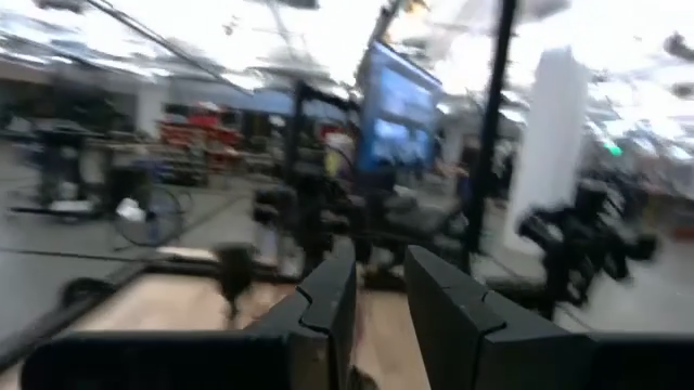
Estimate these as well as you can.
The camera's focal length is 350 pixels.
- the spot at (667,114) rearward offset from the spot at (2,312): 3.9 ft
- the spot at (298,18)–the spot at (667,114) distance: 11.8 ft
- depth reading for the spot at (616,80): 10.3 ft
